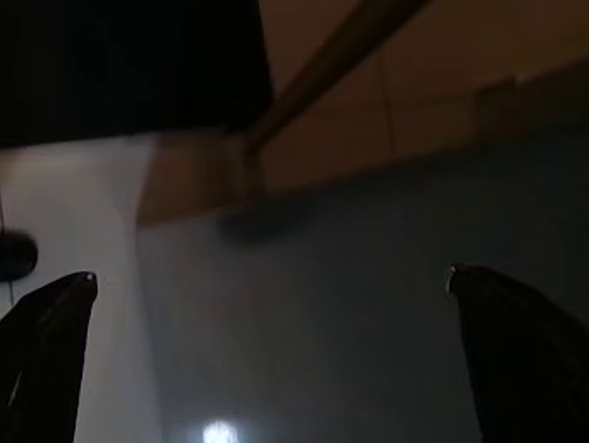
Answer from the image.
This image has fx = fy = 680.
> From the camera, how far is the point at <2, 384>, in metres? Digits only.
0.078
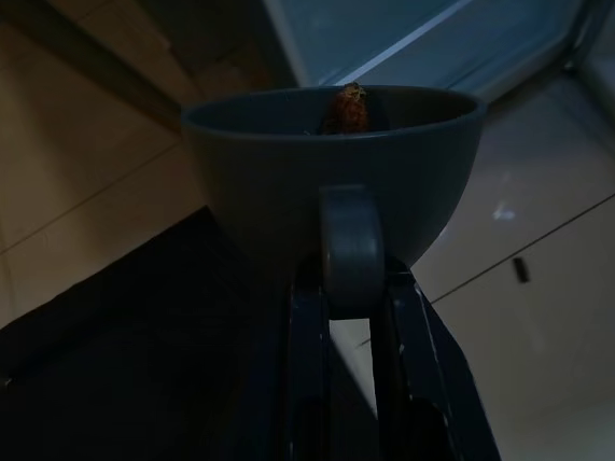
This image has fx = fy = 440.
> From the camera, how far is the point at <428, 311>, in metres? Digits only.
0.081
